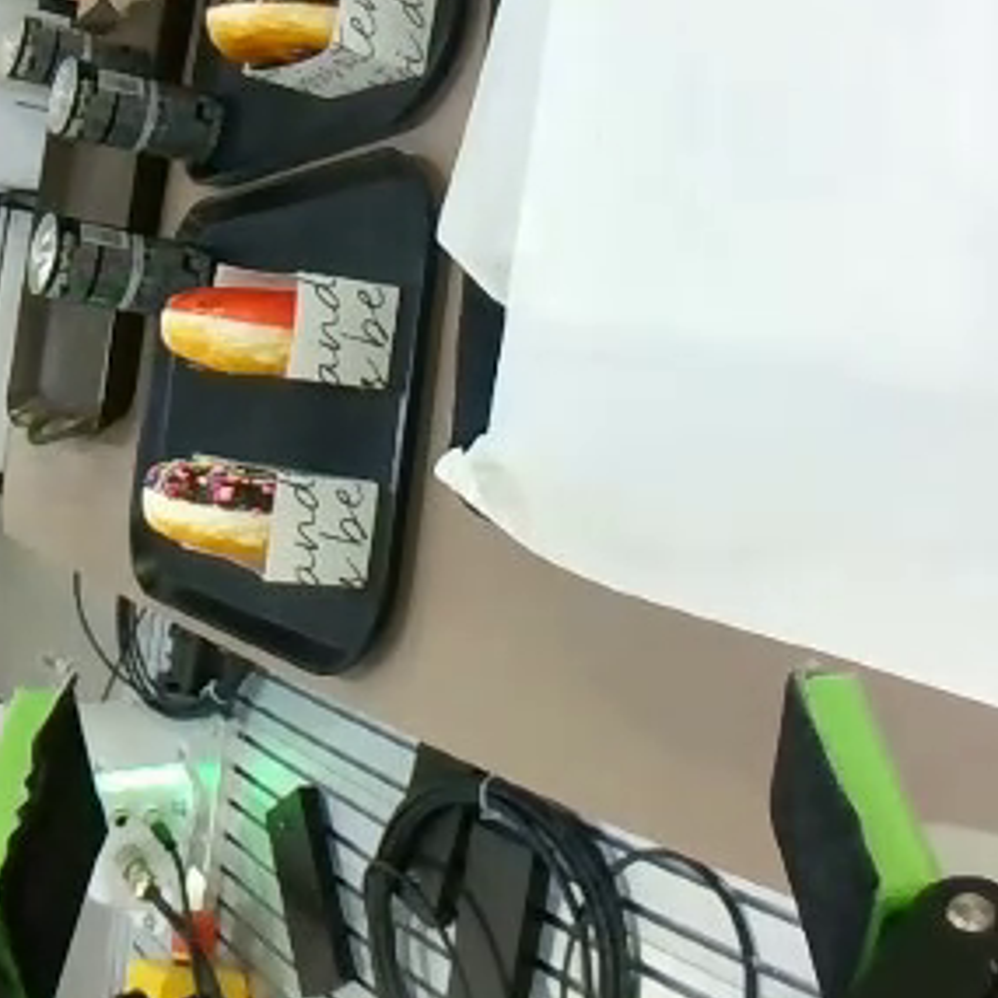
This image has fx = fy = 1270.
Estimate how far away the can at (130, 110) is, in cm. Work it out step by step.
Real size ≈ 11.5 cm
Edge pixels: (49, 93), (220, 129)
Apparent size = sqrt((220 - 49)^2 + (129 - 93)^2) = 175 px
Depth = focal length * real size / apparent size = 1270 * 11.5 / 175 = 83.5 cm
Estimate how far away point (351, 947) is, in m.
0.83
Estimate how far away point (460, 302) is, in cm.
57.3
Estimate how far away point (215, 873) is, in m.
1.01
